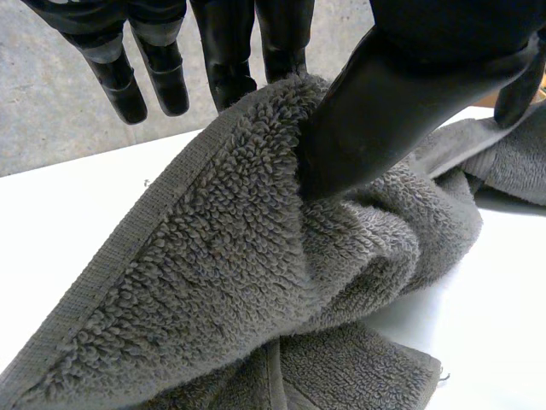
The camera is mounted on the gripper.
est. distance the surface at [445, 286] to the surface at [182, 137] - 64.4 centimeters
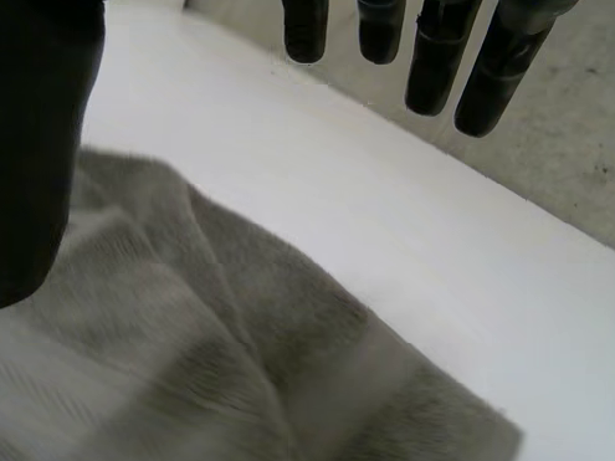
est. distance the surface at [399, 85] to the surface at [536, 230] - 29.2 centimeters
